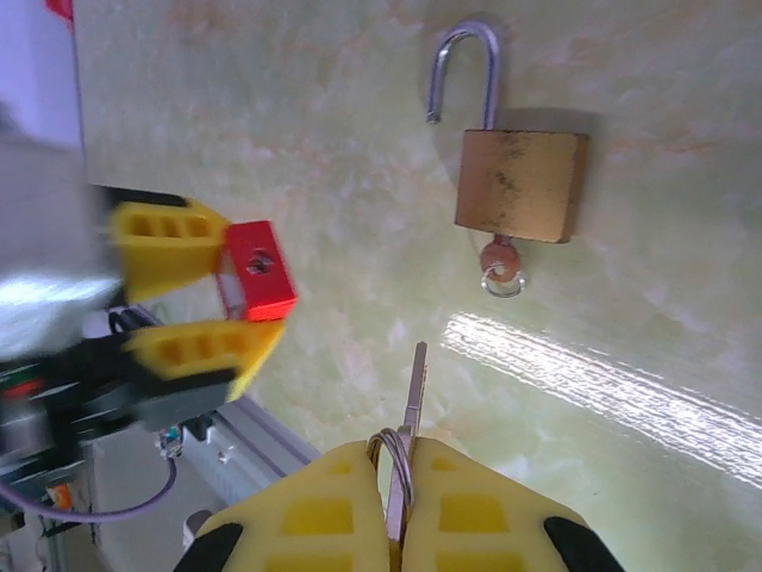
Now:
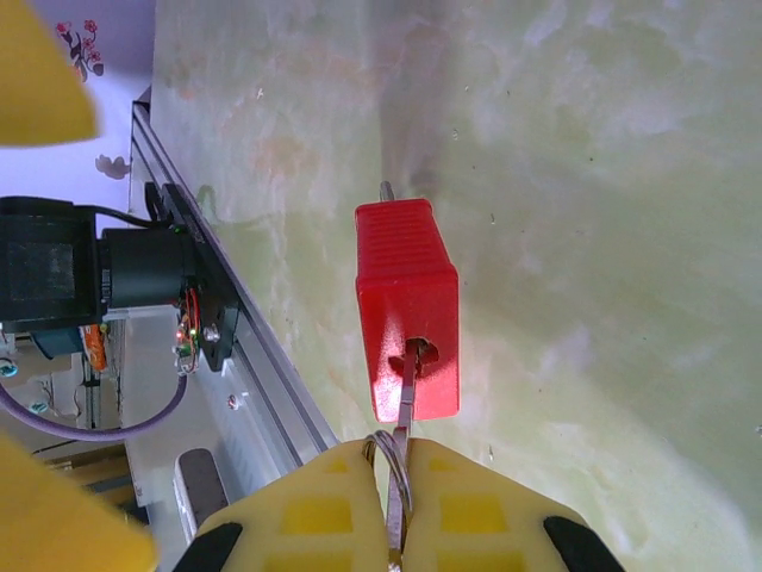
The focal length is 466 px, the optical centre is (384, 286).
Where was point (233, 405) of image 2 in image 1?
[223, 459]
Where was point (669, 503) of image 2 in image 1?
[448, 381]
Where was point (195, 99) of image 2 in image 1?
hidden
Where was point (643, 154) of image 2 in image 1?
[396, 237]
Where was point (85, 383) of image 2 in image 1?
[46, 533]
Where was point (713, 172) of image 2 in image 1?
[418, 240]
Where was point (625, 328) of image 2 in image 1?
[412, 312]
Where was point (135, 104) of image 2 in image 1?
hidden
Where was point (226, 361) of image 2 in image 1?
[209, 429]
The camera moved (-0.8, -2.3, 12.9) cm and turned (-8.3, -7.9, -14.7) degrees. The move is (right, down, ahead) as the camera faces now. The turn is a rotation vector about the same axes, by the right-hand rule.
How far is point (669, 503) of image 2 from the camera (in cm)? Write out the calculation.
Match in image 1: (448, 381)
Lens distortion: small
Without the rotation = (448, 381) rotated by (8.3, 7.9, 14.7) degrees = (494, 336)
Disparity in x = 494 - 669 = -175 px
Pixels from centre = 494 - 384 = 110 px
Depth = (focal length * move right - pixels from centre * move ahead) / disparity = (466 * (-0.8) - 110 * 12.9) / (-175) = (-372.8 - 1419) / (-175) = -1791.8 / (-175) = 10.2 cm
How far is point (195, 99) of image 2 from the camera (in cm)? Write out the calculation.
Match in image 1: hidden, so can't triangulate
Depth by eye: about 36.6 cm
